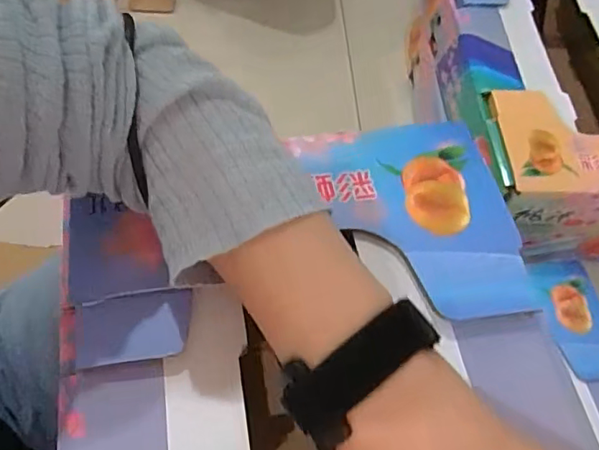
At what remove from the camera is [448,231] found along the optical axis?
0.314 m

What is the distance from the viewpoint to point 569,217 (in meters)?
0.624

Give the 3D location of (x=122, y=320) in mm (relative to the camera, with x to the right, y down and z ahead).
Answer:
(-92, 48, 265)

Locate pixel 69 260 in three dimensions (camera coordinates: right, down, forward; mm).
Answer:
(-127, 19, 279)

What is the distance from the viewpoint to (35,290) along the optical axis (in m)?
0.421

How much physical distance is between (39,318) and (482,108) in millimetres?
500

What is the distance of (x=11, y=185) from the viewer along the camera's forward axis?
22.6cm

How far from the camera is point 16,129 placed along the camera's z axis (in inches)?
7.74

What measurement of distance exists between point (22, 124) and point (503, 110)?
52.9 centimetres

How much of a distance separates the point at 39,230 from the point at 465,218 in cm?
57.4

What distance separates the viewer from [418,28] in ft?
2.759

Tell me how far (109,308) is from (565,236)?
0.589 meters

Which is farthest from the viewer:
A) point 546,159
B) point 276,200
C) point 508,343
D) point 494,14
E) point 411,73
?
point 411,73

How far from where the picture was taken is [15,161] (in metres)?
0.208

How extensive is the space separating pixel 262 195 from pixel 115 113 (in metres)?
0.072

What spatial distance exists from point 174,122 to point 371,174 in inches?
5.43

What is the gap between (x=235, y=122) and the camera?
0.785 feet

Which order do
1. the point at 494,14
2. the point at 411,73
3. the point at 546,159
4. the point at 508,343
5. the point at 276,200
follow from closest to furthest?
the point at 276,200
the point at 508,343
the point at 546,159
the point at 494,14
the point at 411,73

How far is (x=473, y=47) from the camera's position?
2.226ft

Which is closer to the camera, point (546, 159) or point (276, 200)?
point (276, 200)

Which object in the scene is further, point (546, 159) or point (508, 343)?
point (546, 159)

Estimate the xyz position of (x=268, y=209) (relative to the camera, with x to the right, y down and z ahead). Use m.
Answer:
(-0.015, -0.007, 0.227)

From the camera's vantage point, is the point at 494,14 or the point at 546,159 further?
the point at 494,14
